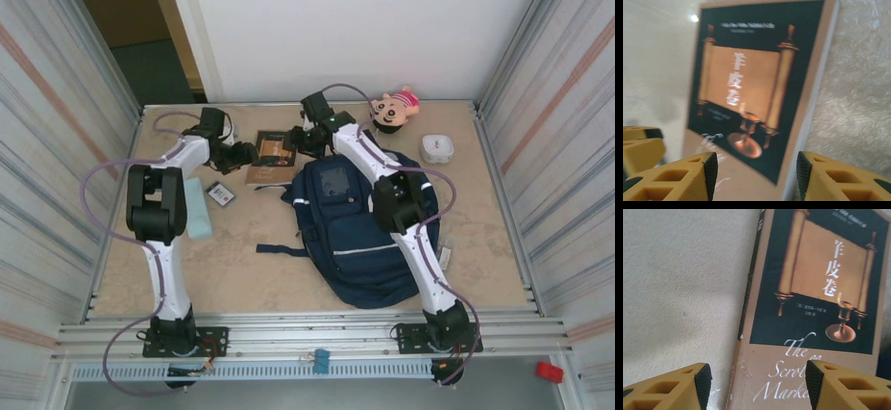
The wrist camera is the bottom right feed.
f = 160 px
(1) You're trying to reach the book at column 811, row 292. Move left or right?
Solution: Right
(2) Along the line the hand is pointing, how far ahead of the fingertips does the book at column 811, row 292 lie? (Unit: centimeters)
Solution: 6.0 cm
